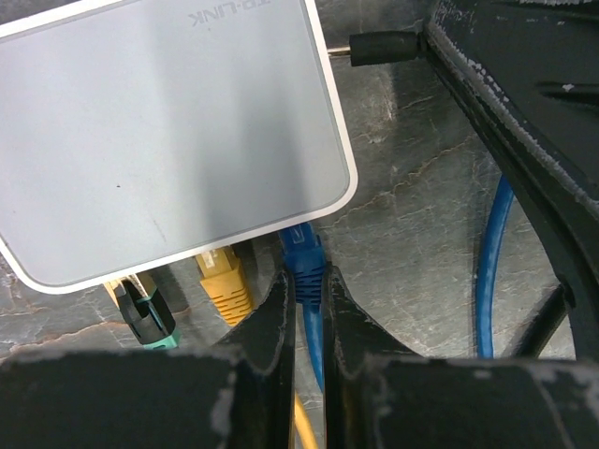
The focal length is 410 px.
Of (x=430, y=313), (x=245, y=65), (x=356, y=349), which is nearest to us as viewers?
(x=356, y=349)

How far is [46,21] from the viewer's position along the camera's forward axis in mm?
102

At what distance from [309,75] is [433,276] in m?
0.093

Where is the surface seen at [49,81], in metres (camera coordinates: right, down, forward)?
(-0.065, -0.037, 0.107)

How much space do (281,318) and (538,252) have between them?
0.383 ft

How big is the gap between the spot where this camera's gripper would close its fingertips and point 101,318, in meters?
0.080

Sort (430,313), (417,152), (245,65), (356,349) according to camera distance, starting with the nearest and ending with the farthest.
(356,349), (245,65), (417,152), (430,313)

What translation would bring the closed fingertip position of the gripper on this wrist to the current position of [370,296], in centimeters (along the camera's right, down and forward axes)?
(2.3, 0.9, 0.9)

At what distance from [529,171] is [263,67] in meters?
0.069

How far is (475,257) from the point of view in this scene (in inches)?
6.10

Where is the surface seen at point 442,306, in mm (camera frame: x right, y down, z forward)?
(58, 34, 163)

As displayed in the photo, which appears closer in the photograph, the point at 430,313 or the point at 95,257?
the point at 95,257

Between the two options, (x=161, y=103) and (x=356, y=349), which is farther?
(x=161, y=103)

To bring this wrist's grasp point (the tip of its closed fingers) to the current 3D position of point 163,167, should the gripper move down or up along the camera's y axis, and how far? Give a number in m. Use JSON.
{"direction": "up", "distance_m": 0.035}

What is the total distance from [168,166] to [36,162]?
0.036 meters

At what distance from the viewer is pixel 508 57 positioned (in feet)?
0.301

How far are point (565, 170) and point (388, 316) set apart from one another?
9.8cm

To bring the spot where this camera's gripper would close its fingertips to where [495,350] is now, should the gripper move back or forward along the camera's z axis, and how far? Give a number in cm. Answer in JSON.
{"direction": "forward", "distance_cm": 2.5}

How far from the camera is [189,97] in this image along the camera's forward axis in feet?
0.354

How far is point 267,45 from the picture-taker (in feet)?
0.338

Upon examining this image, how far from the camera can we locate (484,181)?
143mm

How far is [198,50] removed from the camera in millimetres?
104

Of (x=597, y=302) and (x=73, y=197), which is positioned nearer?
(x=597, y=302)

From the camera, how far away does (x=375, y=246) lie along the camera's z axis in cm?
15.0

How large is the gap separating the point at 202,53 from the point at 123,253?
6.3 cm

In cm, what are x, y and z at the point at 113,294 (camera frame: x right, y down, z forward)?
(-6.3, 2.4, 14.0)

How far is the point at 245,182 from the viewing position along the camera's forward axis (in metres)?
0.116
